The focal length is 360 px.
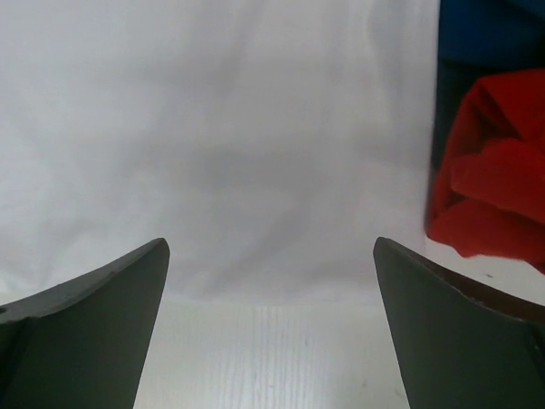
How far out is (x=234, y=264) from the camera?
24.8cm

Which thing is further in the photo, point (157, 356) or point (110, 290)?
point (157, 356)

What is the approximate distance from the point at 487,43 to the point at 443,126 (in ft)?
0.179

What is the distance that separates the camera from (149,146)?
234 millimetres

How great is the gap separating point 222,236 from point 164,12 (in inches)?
5.79

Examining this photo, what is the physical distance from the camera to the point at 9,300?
255 mm

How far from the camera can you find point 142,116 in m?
0.231

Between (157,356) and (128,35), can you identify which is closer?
(128,35)

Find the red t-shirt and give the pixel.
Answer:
(498, 184)

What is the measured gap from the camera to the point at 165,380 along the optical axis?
0.873 feet

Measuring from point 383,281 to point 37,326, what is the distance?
116mm

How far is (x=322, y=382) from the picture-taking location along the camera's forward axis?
0.266 meters

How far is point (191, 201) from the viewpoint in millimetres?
241

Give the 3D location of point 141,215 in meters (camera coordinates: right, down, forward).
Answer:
(-0.090, 0.007, 0.243)

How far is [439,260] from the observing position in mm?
247

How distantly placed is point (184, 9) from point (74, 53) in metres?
0.076

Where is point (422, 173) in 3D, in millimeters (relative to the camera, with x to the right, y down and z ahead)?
(99, -21, 236)

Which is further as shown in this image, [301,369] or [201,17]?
[301,369]

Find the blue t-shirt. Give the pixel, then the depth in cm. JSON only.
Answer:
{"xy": [498, 20], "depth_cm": 17.6}
